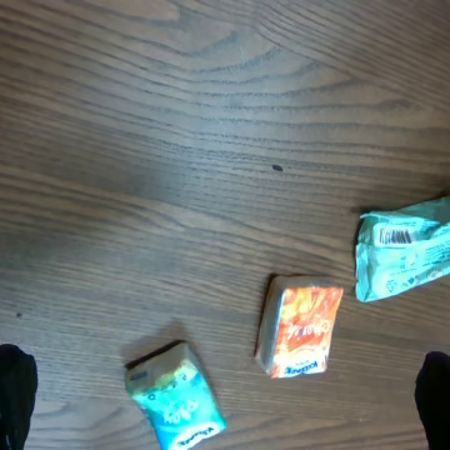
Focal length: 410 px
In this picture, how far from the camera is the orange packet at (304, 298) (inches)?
11.7 inches
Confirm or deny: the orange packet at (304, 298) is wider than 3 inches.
No
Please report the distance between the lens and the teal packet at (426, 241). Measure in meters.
0.310 meters
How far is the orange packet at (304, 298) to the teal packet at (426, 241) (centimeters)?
10.6 centimeters
